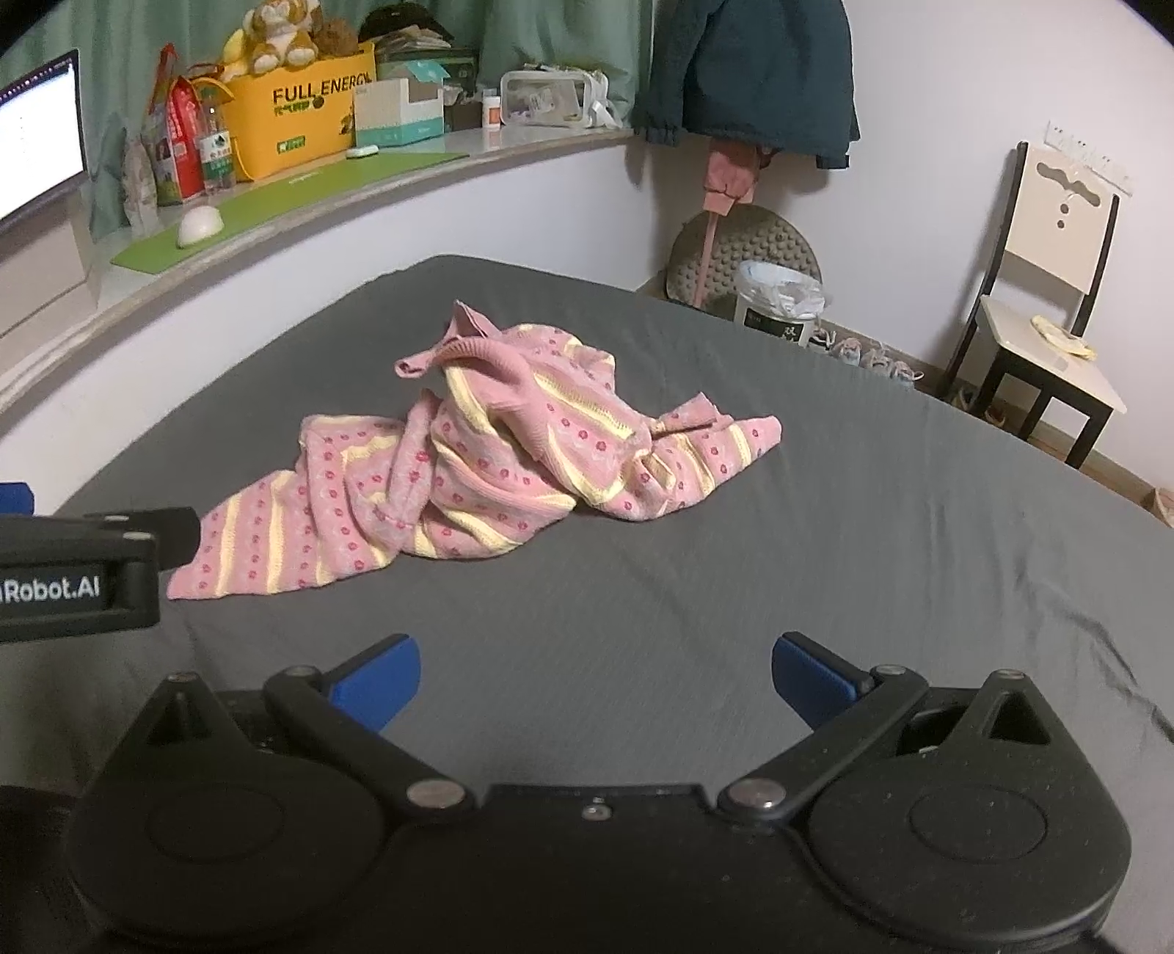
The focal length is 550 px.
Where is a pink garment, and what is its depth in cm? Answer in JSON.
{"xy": [532, 432], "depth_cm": 37.0}
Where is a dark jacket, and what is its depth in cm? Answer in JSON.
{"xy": [752, 71], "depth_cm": 91.6}
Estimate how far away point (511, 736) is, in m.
0.293
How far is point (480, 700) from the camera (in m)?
0.308
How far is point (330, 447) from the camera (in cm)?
39.2
